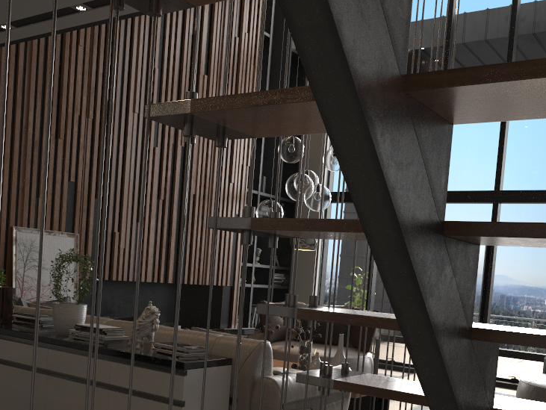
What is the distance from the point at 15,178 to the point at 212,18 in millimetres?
3430

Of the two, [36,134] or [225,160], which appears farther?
[225,160]

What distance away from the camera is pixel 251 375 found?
11.8 feet

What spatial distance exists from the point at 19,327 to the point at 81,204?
2.45 metres

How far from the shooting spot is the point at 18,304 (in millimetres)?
5217

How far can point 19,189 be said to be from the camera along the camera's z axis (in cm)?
612

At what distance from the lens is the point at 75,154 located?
664 cm

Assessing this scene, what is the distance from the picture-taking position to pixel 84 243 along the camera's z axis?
21.9 ft

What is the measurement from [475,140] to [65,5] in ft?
20.7

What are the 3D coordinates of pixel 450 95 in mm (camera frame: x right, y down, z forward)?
(303, -184, 1155)

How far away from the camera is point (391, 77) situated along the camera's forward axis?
1113mm

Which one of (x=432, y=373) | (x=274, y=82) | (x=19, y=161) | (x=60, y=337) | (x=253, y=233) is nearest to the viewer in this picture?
(x=432, y=373)

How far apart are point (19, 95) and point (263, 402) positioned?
13.1 feet

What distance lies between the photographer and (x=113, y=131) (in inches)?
278

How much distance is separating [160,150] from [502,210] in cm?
445

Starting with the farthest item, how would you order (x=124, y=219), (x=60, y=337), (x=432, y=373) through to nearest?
1. (x=124, y=219)
2. (x=60, y=337)
3. (x=432, y=373)

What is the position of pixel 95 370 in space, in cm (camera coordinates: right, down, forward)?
(-37, 34, 134)

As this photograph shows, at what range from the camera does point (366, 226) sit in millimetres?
1196

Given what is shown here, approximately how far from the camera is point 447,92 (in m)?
1.14

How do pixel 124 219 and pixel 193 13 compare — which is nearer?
pixel 124 219

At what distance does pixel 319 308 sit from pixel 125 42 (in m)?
5.94

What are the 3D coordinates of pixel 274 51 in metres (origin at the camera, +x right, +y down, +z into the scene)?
(0.03, -2.23, 10.18)

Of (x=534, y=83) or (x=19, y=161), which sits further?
(x=19, y=161)
